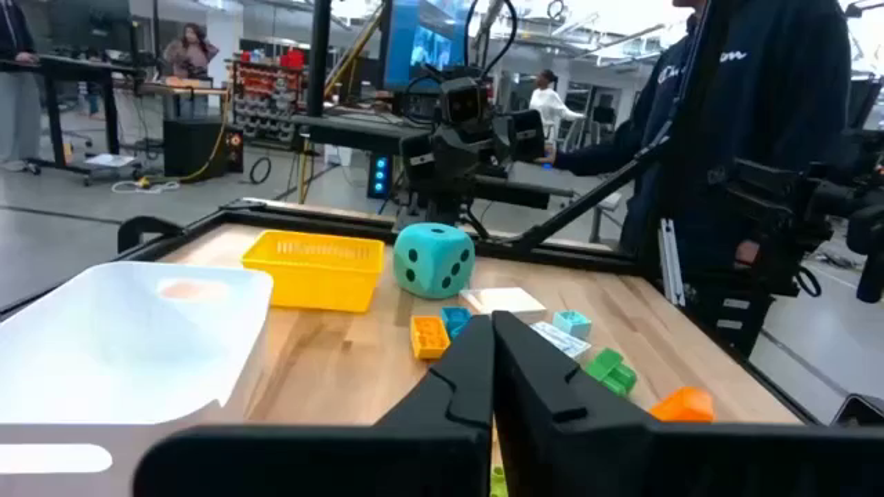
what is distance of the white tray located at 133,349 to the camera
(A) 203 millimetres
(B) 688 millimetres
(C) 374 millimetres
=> C
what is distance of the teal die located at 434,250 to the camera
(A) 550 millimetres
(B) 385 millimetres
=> A
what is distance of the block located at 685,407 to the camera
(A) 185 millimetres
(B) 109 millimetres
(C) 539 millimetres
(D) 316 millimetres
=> D
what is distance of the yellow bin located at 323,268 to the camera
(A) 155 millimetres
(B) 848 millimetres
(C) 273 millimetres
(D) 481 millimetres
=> D
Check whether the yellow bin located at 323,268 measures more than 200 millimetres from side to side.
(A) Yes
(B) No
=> B
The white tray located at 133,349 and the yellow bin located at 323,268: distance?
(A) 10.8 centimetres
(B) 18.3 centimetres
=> B
